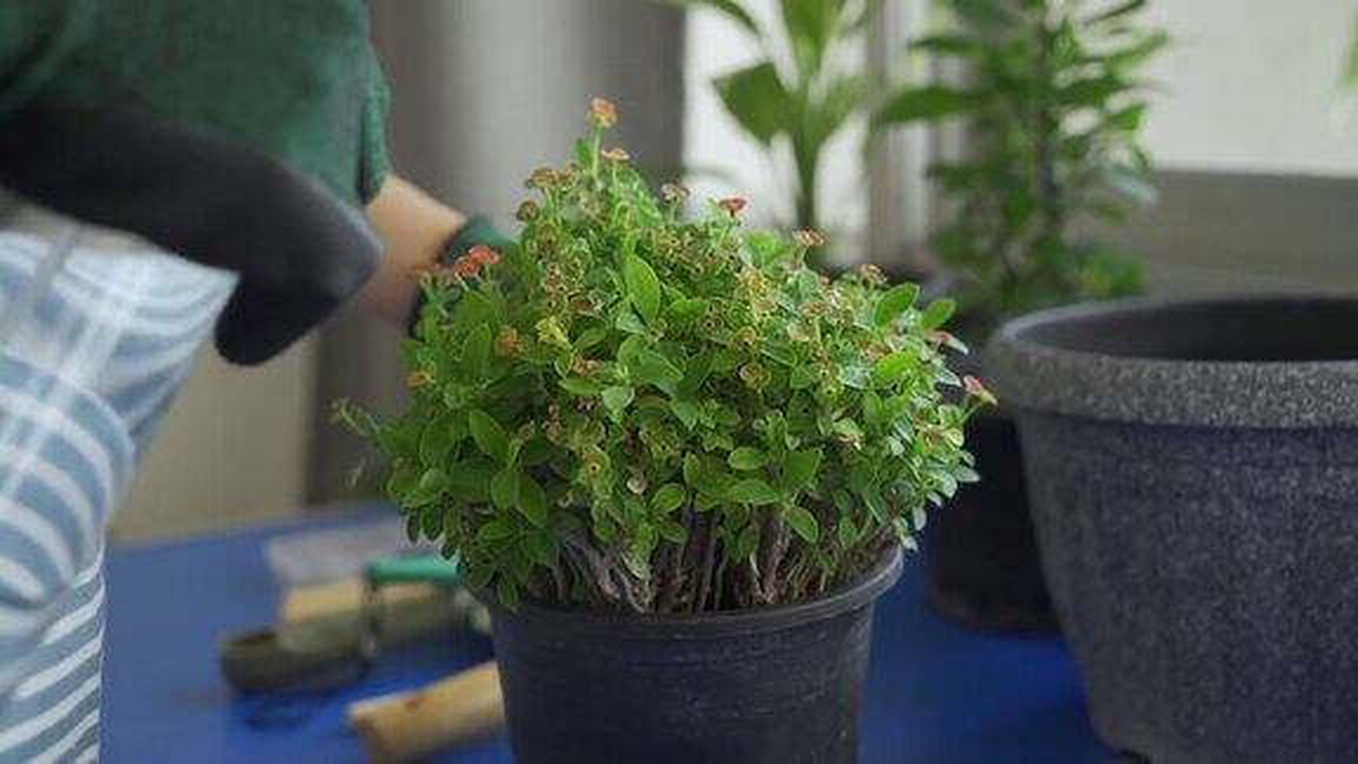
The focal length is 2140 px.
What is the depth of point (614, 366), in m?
0.93
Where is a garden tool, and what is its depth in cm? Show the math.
Location: (352, 630)
Endpoints: (227, 680), (463, 590)
Size in pixels = √((463 − 227)² + (680 − 590)²) = 253 px
Real size ≈ 15.2 cm
Distance from the camera = focal length × real size ÷ size in pixels = 2140 × 15.2 ÷ 253 = 128.6 cm
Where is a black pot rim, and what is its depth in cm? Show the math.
Location: (710, 623)
Endpoints: (493, 614), (899, 576)
Size in pixels = √((899 − 493)² + (614 − 576)²) = 408 px
Real size ≈ 18.3 cm
Distance from the camera = focal length × real size ÷ size in pixels = 2140 × 18.3 ÷ 408 = 96.0 cm
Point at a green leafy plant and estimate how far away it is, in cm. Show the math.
Location: (668, 404)
Endpoints: (347, 409), (960, 432)
Size in pixels = √((960 − 347)² + (432 − 409)²) = 613 px
Real size ≈ 27.5 cm
Distance from the camera = focal length × real size ÷ size in pixels = 2140 × 27.5 ÷ 613 = 96.0 cm
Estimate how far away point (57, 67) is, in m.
0.81
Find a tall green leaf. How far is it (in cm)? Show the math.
Location: (927, 104)
Endpoints: (875, 114), (984, 95)
Size in pixels = √((984 − 875)² + (114 − 95)²) = 111 px
Real size ≈ 7.2 cm
Distance from the camera = focal length × real size ÷ size in pixels = 2140 × 7.2 ÷ 111 = 138.8 cm
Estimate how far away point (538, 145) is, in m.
1.88
